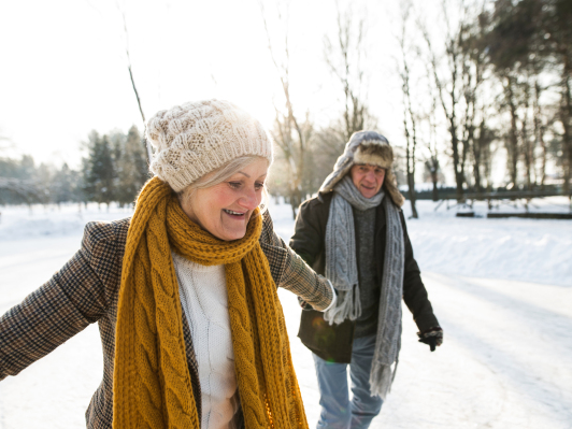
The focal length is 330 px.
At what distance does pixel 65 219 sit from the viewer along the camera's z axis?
700 inches

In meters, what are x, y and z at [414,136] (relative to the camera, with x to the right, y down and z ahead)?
(6.67, -4.08, 17.18)

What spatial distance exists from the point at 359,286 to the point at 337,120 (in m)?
16.4

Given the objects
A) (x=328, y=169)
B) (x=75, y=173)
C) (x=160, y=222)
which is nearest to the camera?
(x=160, y=222)

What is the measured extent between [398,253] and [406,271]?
20 cm

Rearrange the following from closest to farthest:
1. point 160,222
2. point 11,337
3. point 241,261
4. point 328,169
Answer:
1. point 11,337
2. point 160,222
3. point 241,261
4. point 328,169

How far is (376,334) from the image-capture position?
2.18 metres

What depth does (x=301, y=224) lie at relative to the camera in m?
2.23

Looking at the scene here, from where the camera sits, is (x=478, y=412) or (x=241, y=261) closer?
(x=241, y=261)

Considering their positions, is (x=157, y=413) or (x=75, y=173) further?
(x=75, y=173)

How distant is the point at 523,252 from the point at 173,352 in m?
7.49

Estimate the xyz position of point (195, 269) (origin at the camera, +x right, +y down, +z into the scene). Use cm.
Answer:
(-32, 19, 117)

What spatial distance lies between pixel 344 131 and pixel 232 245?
1761 centimetres

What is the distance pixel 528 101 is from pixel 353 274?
72.2 ft

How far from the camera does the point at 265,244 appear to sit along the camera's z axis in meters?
1.40

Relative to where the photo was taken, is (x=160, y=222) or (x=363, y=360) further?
(x=363, y=360)

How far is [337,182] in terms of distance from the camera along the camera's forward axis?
2334 mm

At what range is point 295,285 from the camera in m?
1.52

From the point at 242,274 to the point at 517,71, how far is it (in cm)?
1384

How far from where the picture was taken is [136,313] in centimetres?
101

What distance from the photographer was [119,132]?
134 ft

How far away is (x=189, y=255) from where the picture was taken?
1.10m

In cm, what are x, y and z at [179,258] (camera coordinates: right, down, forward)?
(-37, 15, 116)
